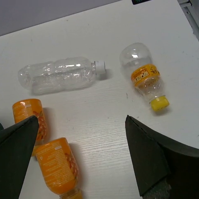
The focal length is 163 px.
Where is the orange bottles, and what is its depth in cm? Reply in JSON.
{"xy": [57, 166], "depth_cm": 27.5}
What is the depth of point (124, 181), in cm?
29.8
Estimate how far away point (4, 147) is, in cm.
9.1
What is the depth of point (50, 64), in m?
0.380
